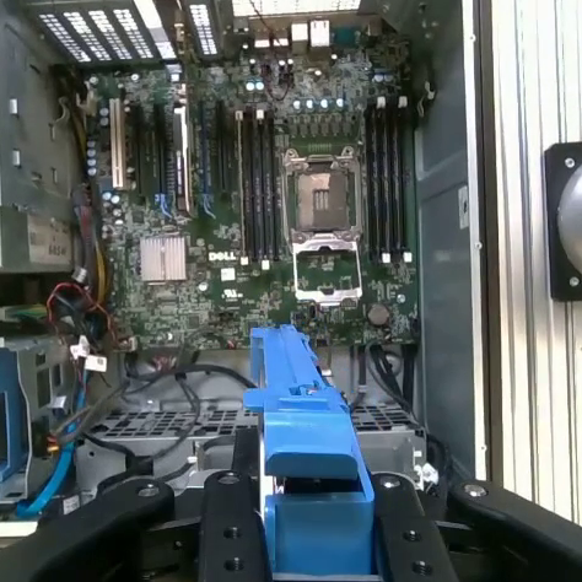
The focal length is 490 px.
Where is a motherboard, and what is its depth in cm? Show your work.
Position in the image: (251, 174)
Edges: (99, 200), (413, 187)
Size in pixels = √((413 - 99)² + (200 - 187)²) = 314 px
Actual size ≈ 31.0 cm
Depth = focal length × actual size / size in pixels = 490 × 31.0 / 314 = 48.4 cm
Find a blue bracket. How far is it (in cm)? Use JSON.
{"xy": [319, 533], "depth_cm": 9.7}
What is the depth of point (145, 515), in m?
0.100
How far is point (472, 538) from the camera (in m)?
0.105
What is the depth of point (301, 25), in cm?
44.3
